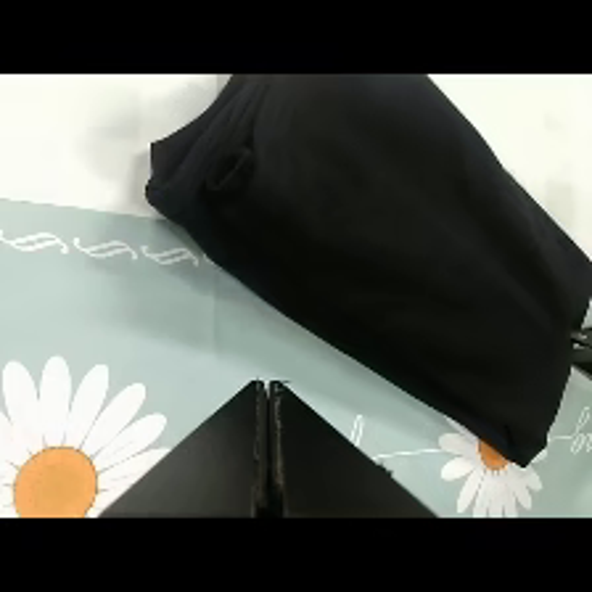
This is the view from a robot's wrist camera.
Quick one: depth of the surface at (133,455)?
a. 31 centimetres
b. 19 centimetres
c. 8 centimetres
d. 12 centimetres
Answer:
a
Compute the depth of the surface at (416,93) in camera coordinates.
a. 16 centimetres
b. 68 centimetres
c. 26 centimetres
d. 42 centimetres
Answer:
d
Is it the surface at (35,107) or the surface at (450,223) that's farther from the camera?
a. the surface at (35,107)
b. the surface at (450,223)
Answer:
b
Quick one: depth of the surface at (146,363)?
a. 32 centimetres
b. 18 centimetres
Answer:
a
